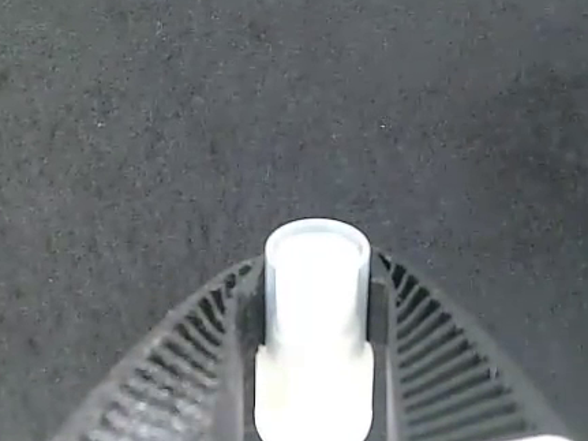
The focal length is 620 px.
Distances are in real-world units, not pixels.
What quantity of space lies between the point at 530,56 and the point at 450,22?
3.6 centimetres

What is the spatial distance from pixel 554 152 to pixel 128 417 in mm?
200

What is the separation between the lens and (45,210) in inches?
10.93

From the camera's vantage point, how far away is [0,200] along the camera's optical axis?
283 millimetres

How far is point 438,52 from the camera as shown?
0.829ft

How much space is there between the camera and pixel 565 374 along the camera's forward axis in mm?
223

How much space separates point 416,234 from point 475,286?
0.098 feet

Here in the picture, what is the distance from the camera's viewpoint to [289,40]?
26.8 cm

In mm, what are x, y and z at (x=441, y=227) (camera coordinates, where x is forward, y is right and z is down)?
(241, 58, 3)

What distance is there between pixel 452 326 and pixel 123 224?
19.1cm

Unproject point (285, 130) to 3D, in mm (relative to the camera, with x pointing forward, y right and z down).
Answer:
(261, -4, -38)

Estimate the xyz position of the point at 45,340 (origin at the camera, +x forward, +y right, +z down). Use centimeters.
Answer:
(26.7, -10.2, 4.9)

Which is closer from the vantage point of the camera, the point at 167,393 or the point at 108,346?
the point at 167,393

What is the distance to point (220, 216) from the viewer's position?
261mm

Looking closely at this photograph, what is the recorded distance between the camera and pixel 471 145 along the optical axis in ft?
0.799

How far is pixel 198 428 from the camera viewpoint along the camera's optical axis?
8.9 cm

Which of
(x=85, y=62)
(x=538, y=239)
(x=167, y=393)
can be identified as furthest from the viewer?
(x=85, y=62)

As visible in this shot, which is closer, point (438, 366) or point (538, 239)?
point (438, 366)

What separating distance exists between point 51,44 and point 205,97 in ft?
0.264

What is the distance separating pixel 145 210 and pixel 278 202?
0.058 meters

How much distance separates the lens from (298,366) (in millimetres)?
127

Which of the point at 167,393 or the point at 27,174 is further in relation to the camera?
the point at 27,174

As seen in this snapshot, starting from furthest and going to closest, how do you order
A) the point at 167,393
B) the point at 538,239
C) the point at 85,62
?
1. the point at 85,62
2. the point at 538,239
3. the point at 167,393
